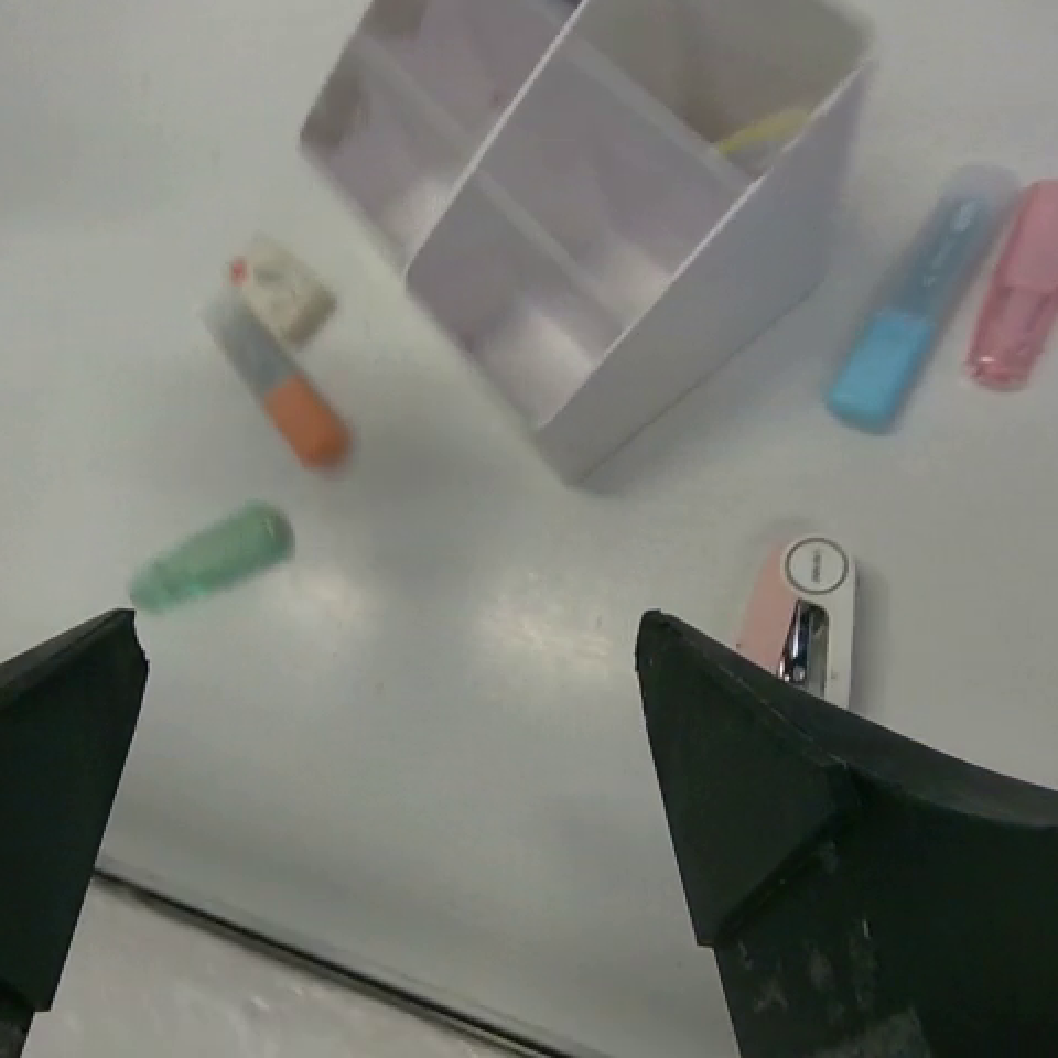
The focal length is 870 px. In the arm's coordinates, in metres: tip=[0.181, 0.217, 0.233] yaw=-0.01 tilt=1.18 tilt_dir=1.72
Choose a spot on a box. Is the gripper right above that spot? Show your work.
Box: pixel (578, 221)
Spot straight below the gripper: (604, 713)
Offset right in the picture: about 0.004 m
Offset up in the picture: about 0.208 m
Picture right, in the arm's axes = (cos(yaw), sin(yaw)) = (cos(-0.01), sin(-0.01)) = (1.000, -0.010)
Picture up, in the arm's axes = (-sin(yaw), cos(yaw)) = (0.010, 1.000)
Move = offset right * picture right + offset up * picture up = 0.004 * (1.000, -0.010) + 0.208 * (0.010, 1.000) = (0.006, 0.208) m
Goal = tip + move = (0.181, 0.217) + (0.006, 0.208) = (0.187, 0.425) m
Length of the move = sqrt(0.006^2 + 0.208^2) = 0.208 m
Lined up (within 0.02 m)? 0.208 >= 0.02, so no
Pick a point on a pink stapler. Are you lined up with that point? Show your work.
Pink stapler: pixel (799, 620)
Spot straight below the gripper: (604, 713)
Offset right in the picture: about 0.075 m
Offset up in the picture: about 0.030 m
Picture right, in the arm's axes = (cos(yaw), sin(yaw)) = (cos(-0.01), sin(-0.01)) = (1.000, -0.010)
Picture up, in the arm's axes = (-sin(yaw), cos(yaw)) = (0.010, 1.000)
Move = offset right * picture right + offset up * picture up = 0.075 * (1.000, -0.010) + 0.030 * (0.010, 1.000) = (0.075, 0.029) m
Goal = tip + move = (0.181, 0.217) + (0.075, 0.029) = (0.256, 0.246) m
Length of the move = sqrt(0.075^2 + 0.029^2) = 0.080 m
Lined up (within 0.02 m)? 0.080 >= 0.02, so no
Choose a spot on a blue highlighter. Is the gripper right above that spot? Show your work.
Blue highlighter: pixel (909, 309)
Spot straight below the gripper: (604, 713)
Offset right in the picture: about 0.128 m
Offset up in the picture: about 0.151 m
Picture right, in the arm's axes = (cos(yaw), sin(yaw)) = (cos(-0.01), sin(-0.01)) = (1.000, -0.010)
Picture up, in the arm's axes = (-sin(yaw), cos(yaw)) = (0.010, 1.000)
Move = offset right * picture right + offset up * picture up = 0.128 * (1.000, -0.010) + 0.151 * (0.010, 1.000) = (0.130, 0.150) m
Goal = tip + move = (0.181, 0.217) + (0.130, 0.150) = (0.311, 0.367) m
Length of the move = sqrt(0.130^2 + 0.150^2) = 0.198 m
Lined up (within 0.02 m)? 0.198 >= 0.02, so no
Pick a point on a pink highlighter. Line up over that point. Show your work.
Pink highlighter: pixel (1039, 252)
Spot straight below the gripper: (604, 713)
Offset right in the picture: about 0.176 m
Offset up in the picture: about 0.169 m
Picture right, in the arm's axes = (cos(yaw), sin(yaw)) = (cos(-0.01), sin(-0.01)) = (1.000, -0.010)
Picture up, in the arm's axes = (-sin(yaw), cos(yaw)) = (0.010, 1.000)
Move = offset right * picture right + offset up * picture up = 0.176 * (1.000, -0.010) + 0.169 * (0.010, 1.000) = (0.178, 0.167) m
Goal = tip + move = (0.181, 0.217) + (0.178, 0.167) = (0.359, 0.384) m
Length of the move = sqrt(0.178^2 + 0.167^2) = 0.244 m
Already lined up (within 0.02 m)? 0.244 >= 0.02, so no
